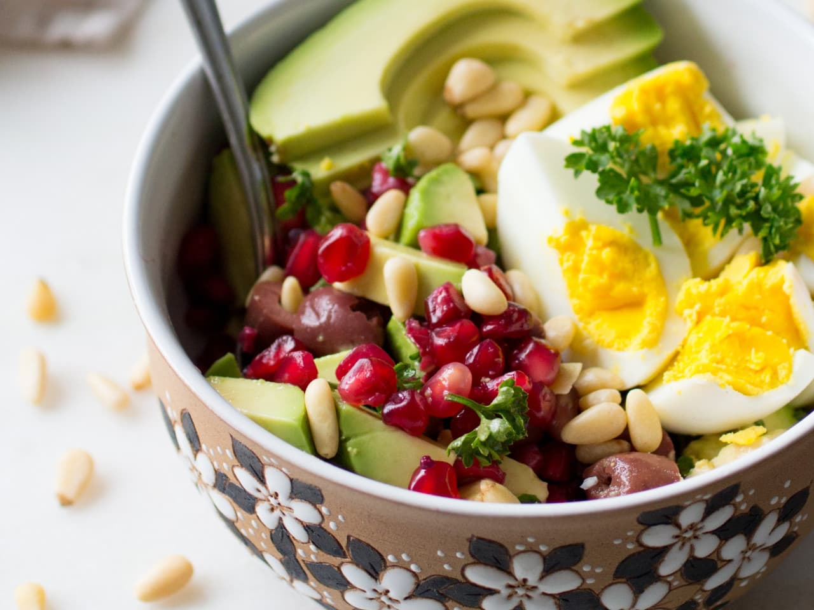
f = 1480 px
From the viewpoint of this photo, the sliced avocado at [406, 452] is 22.7 cm away.
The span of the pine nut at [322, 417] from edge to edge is 0.4 cm.
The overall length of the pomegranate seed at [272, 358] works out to 1.0 cm.
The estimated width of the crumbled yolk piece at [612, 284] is 1.6 cm.
